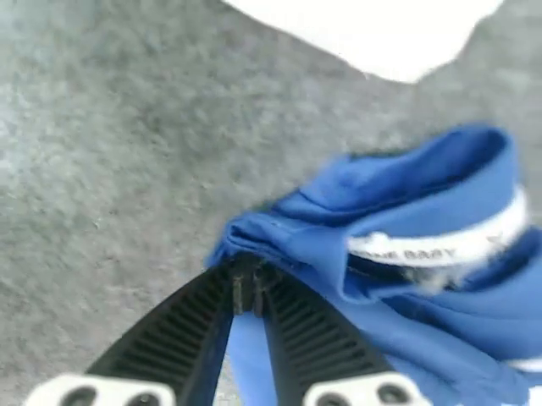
How far back from the lens is the point at [528, 101]? Use a full sentence.
The depth of the point at [528, 101] is 4.2 in.
Find the depth of the point at [360, 20]. Use a full sentence.
The z-distance from the camera to the point at [360, 20] is 3.3 in.
the camera and the point at [498, 67] less than 8 in apart? Write 1 for yes and 0 for no.
1
